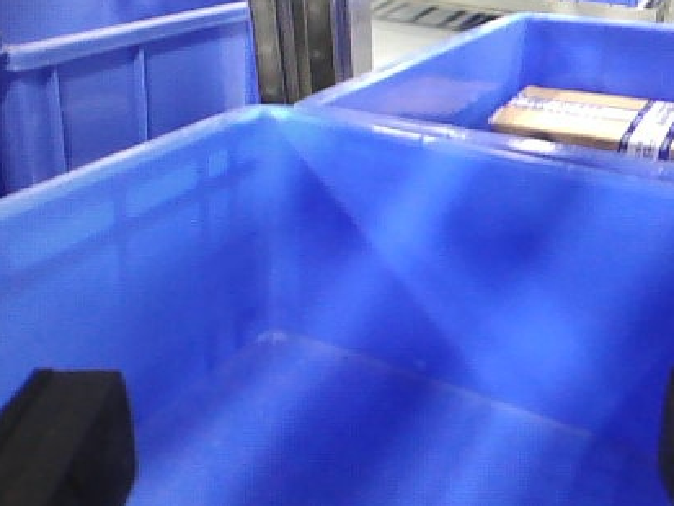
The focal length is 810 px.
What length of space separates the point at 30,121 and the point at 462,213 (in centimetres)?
36.1

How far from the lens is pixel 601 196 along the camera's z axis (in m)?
0.417

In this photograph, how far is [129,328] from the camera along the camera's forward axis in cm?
44.8

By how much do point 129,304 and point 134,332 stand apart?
0.019 metres

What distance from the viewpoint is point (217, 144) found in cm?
47.5

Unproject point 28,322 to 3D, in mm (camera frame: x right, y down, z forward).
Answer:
(-141, 32, 386)

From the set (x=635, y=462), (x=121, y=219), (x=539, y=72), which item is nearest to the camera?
(x=121, y=219)

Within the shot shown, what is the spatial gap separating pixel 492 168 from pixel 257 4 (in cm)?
42.1

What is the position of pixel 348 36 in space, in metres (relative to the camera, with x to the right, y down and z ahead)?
(0.011, -0.213, 0.782)

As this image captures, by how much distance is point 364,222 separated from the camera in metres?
0.504

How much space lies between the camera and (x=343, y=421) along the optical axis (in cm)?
49.4

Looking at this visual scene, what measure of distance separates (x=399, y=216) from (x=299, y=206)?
0.236 feet

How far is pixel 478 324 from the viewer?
19.31 inches

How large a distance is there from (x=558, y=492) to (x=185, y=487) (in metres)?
0.201

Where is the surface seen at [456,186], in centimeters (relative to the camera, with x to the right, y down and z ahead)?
(6.9, -3.8, 46.0)

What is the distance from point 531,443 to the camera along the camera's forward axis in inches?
18.62

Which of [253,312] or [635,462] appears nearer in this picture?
[635,462]

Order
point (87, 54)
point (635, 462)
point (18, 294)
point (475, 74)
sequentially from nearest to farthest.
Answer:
1. point (18, 294)
2. point (635, 462)
3. point (87, 54)
4. point (475, 74)

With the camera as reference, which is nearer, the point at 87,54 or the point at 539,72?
the point at 87,54

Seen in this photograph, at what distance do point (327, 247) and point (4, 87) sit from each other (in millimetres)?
287

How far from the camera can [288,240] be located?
21.31 inches

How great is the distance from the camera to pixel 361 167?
0.489 meters

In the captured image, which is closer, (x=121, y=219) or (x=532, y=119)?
(x=121, y=219)
